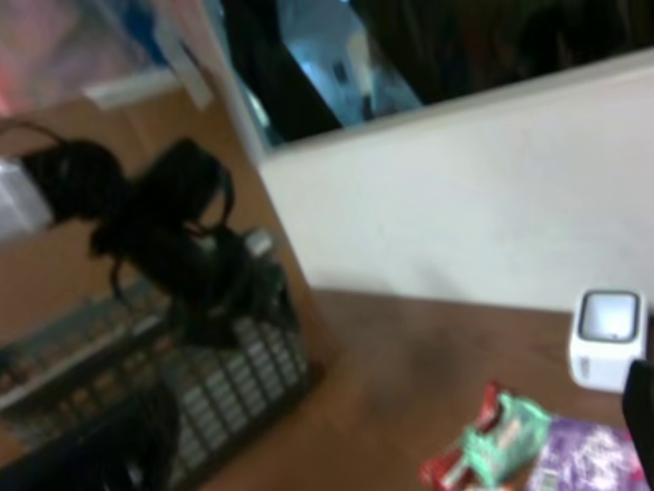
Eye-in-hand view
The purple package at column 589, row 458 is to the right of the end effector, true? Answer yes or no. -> yes
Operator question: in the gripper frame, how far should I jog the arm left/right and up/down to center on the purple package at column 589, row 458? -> right: 19.0 cm and down: 29.1 cm
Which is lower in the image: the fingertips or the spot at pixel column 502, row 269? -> the fingertips
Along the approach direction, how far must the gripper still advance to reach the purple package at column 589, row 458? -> 22.7 cm
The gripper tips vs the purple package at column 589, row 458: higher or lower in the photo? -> higher
